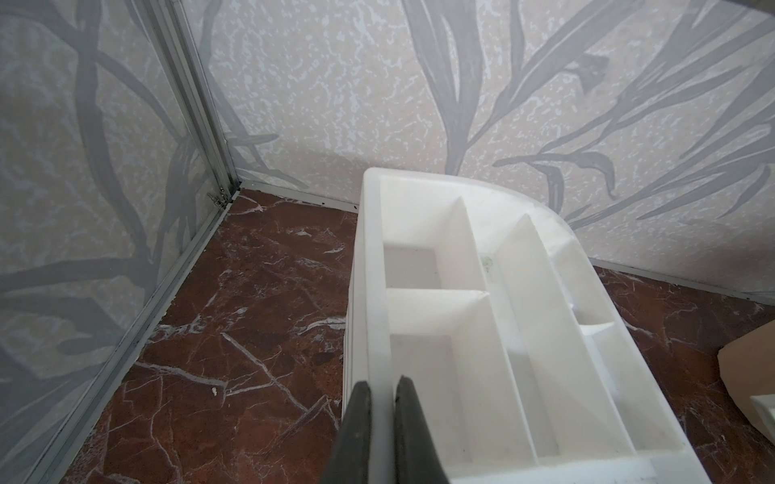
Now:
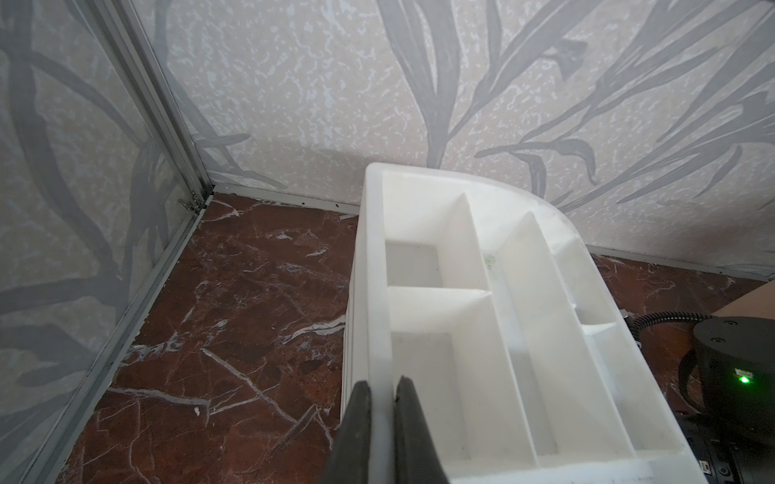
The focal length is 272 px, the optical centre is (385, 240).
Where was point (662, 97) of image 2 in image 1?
[685, 114]
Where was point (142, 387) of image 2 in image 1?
[166, 364]
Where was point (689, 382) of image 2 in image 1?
[710, 408]
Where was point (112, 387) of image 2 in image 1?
[138, 362]
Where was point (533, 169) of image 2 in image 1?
[551, 181]
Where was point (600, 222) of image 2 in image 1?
[619, 237]
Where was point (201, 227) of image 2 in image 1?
[227, 220]
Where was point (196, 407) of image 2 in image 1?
[214, 387]
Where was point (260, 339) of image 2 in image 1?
[276, 328]
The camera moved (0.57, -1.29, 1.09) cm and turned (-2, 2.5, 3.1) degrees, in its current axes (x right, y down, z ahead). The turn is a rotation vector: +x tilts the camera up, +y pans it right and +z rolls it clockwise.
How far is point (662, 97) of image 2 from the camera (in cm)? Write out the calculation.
Match in image 1: (685, 114)
Lens distortion: small, but non-square pixels can throw off triangulation
Estimated depth ≈ 34.4 cm
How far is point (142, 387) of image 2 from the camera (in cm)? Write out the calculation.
Match in image 1: (166, 364)
Lens distortion: small, but non-square pixels can throw off triangulation
Estimated depth ≈ 29.7 cm
